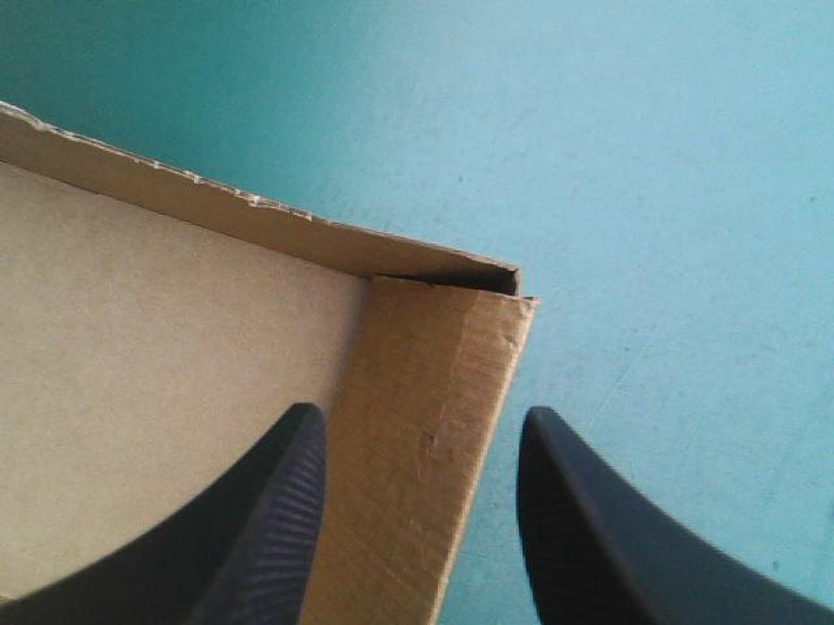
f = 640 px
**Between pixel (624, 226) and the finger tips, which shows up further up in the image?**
pixel (624, 226)

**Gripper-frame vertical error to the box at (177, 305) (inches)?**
1.5 in down

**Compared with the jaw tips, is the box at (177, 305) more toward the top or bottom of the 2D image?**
top

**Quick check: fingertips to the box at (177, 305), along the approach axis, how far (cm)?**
~16.3 cm

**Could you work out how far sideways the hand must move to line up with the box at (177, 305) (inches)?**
4.3 in to the left

